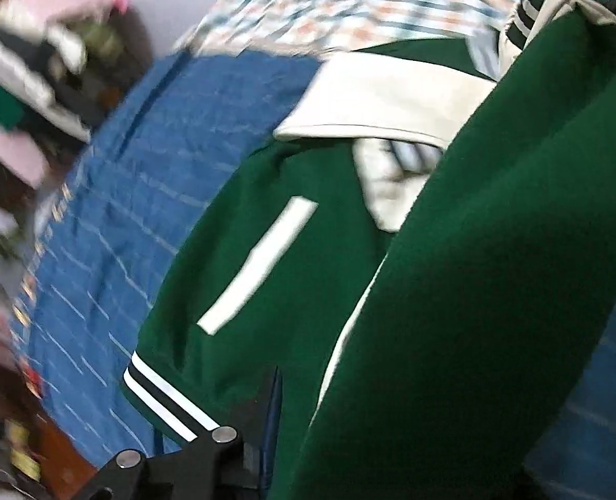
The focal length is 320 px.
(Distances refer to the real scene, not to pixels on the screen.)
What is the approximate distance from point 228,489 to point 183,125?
57.9 cm

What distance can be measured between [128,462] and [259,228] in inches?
11.17

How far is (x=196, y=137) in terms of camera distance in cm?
48.2

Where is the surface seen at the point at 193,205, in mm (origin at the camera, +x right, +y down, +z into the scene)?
(-152, -62, 405)

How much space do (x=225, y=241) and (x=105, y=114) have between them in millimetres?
1466

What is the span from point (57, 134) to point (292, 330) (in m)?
1.62

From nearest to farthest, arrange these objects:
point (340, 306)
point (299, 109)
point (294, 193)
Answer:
1. point (340, 306)
2. point (294, 193)
3. point (299, 109)

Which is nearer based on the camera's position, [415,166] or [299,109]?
[415,166]

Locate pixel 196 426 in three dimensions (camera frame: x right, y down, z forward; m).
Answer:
(-0.108, 0.166, 0.257)

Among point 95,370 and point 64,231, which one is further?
point 64,231

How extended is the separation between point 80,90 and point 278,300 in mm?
1543

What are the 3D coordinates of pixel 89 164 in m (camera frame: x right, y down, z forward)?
(-0.480, -0.207, 0.569)

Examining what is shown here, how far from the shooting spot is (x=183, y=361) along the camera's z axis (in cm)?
29.0

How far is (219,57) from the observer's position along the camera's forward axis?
605 mm

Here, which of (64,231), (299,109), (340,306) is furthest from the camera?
(64,231)

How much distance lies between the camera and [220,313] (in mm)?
303

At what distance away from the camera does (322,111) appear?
37.8cm

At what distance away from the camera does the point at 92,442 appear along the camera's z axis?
302 millimetres

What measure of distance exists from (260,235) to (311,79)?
0.30 meters

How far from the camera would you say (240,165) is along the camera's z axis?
0.38m

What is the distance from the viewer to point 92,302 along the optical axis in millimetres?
395

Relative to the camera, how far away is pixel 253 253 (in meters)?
0.32
